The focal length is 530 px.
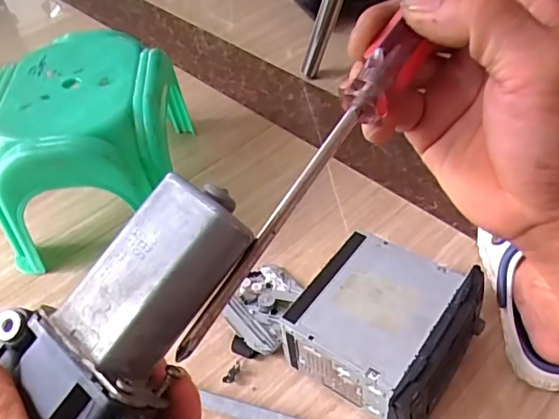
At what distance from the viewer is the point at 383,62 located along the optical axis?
21.4 cm

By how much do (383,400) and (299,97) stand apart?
24.87 inches

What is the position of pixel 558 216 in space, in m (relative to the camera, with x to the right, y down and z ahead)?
(0.120, 0.003, 0.225)

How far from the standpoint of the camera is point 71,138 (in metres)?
0.697

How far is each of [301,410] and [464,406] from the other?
0.202m

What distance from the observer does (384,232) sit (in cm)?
86.0

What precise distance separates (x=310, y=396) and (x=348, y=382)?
8.1 centimetres

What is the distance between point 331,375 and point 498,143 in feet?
1.595

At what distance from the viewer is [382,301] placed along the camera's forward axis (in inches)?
24.69

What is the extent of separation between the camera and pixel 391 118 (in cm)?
22.2

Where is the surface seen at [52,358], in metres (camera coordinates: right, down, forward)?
(-0.073, 0.048, 0.171)

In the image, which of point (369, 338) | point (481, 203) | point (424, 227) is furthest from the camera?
point (424, 227)

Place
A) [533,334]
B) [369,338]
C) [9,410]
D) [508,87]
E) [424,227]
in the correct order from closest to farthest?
1. [9,410]
2. [508,87]
3. [369,338]
4. [533,334]
5. [424,227]

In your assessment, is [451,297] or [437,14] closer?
[437,14]

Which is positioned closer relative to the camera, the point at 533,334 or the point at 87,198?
the point at 533,334

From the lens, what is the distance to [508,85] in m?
0.200

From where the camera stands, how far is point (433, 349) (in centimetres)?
56.9

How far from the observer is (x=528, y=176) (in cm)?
21.1

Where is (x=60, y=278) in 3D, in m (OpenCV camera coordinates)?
(-0.334, 0.106, 0.816)

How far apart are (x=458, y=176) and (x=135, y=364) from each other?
0.167 metres

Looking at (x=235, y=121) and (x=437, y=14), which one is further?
(x=235, y=121)

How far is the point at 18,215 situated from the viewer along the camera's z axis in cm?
73.0

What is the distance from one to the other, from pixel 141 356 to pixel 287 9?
1.045 meters
